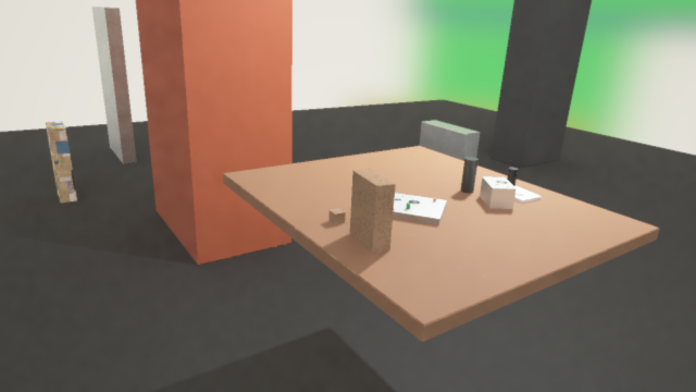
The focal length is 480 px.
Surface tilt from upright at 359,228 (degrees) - 0 deg
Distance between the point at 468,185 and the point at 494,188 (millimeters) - 106 mm
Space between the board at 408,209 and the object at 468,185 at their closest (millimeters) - 121 mm
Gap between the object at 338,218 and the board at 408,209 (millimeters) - 86 mm
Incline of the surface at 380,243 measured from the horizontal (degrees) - 90 deg
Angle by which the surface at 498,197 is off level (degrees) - 90 deg
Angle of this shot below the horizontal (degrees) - 20 deg
